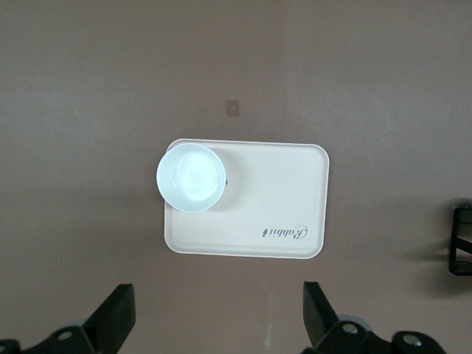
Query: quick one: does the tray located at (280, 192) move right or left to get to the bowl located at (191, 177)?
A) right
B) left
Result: B
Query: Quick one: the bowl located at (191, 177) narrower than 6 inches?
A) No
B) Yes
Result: B
